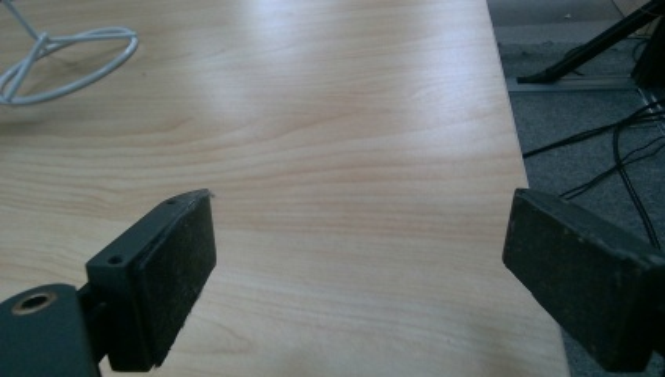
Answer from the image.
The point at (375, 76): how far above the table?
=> Approximately 0.0 in.
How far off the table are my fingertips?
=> Approximately 1.4 in.
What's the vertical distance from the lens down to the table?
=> Approximately 4.9 in.
